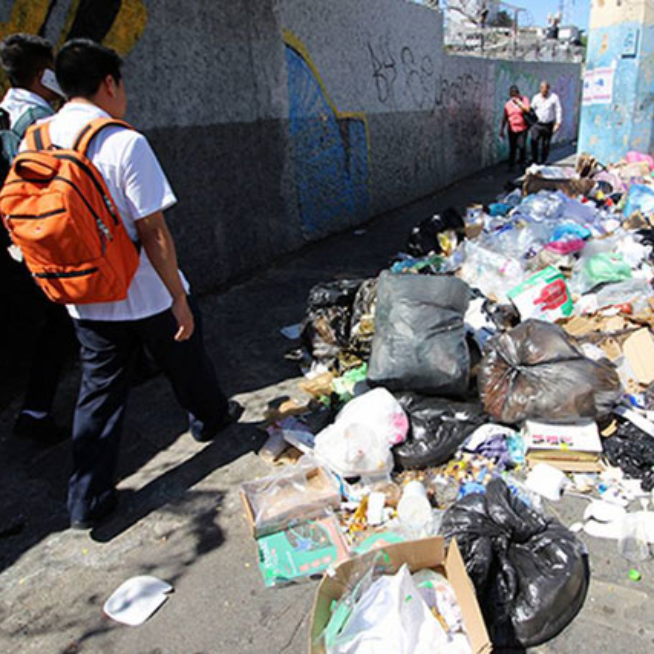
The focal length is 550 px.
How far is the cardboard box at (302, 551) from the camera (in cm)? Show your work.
Edges: (259, 566), (345, 537)
Actual span ≈ 37.3 cm
Span in the image = √((345 - 259)² + (566 - 537)²) = 91 px
Distance from the camera = focal length × actual span / span in the image = 550 × 37.3 / 91 = 225.4 cm
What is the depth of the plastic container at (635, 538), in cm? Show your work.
Edges: (627, 513), (639, 563)
Actual span ≈ 21.4 cm
Span in the image = √((639 - 627)² + (563 - 513)²) = 51 px
Distance from the camera = focal length × actual span / span in the image = 550 × 21.4 / 51 = 230.8 cm
